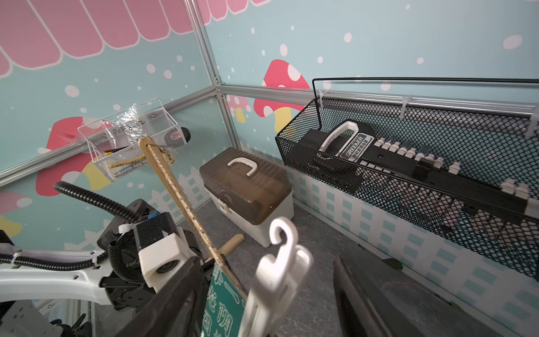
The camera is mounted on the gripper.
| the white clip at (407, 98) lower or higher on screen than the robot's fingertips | higher |
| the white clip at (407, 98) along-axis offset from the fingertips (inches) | 10.9 |
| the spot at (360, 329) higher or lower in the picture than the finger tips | lower |
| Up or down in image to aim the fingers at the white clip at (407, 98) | up |
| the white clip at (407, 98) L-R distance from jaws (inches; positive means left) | -9.4 |
